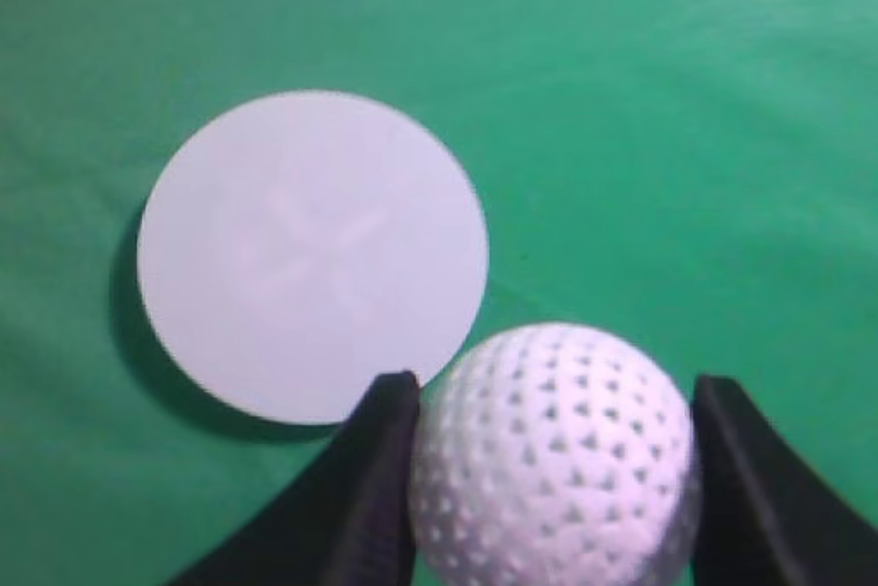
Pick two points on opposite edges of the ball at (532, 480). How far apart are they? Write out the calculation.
Physical size ≈ 3.5 cm
Edges: (413, 480), (695, 480)
Size in the image = 695 - 413 = 282 px
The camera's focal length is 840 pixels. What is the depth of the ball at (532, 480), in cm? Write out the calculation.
Depth = focal length × physical size / size in the image = 840 × 3.5 / 282 = 10.4 cm
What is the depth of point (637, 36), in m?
0.313
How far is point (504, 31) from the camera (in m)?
0.315
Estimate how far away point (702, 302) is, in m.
0.307
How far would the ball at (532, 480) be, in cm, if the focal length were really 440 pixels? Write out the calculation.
Depth = focal length × physical size / size in the image = 440 × 3.5 / 282 = 5.5 cm
